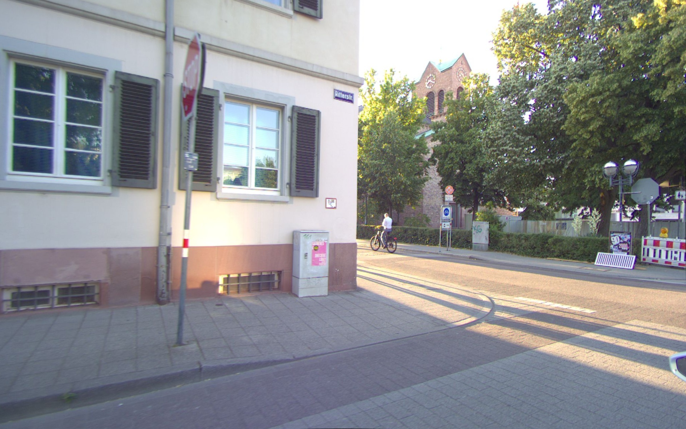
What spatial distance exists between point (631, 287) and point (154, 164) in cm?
981

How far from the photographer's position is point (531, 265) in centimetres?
1208

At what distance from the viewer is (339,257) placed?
23.3 feet

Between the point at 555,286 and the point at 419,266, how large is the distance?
4.09 metres

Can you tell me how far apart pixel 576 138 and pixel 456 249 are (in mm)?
7136

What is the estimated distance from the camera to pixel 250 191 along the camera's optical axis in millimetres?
6148

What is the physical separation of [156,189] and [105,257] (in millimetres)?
1174

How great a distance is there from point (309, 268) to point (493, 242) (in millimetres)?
13709

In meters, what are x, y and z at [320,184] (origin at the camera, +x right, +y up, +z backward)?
(-0.50, 0.62, -6.92)

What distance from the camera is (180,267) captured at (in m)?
5.62

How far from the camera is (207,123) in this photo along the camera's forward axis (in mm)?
5756

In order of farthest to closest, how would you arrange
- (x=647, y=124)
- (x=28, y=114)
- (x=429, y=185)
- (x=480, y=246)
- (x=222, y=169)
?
(x=429, y=185)
(x=480, y=246)
(x=647, y=124)
(x=222, y=169)
(x=28, y=114)

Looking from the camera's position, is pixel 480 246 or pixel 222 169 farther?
pixel 480 246

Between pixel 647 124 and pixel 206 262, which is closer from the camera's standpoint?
pixel 206 262

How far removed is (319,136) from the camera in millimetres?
6864

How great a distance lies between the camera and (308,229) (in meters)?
6.40

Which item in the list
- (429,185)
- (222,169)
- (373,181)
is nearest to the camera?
(222,169)

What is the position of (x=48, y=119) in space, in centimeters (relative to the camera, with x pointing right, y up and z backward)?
(-412, 131, -489)

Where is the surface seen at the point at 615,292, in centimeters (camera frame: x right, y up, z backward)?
(551, -149, -719)

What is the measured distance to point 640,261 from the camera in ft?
44.3

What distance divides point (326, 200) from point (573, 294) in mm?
5440

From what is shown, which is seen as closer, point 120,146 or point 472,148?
point 120,146

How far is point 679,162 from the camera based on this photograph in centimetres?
1526
